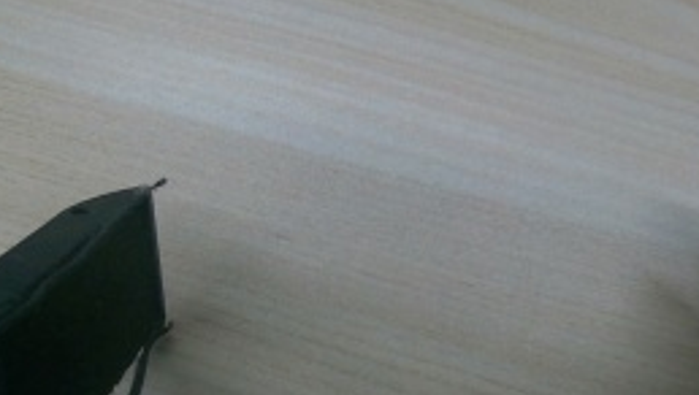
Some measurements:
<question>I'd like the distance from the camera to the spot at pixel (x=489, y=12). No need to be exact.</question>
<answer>The spot at pixel (x=489, y=12) sits about 13 centimeters away.</answer>
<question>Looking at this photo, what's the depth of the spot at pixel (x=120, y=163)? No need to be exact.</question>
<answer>Maybe 12 centimeters.</answer>
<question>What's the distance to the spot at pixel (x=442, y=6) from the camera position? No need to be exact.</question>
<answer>I'd estimate 13 centimeters.</answer>
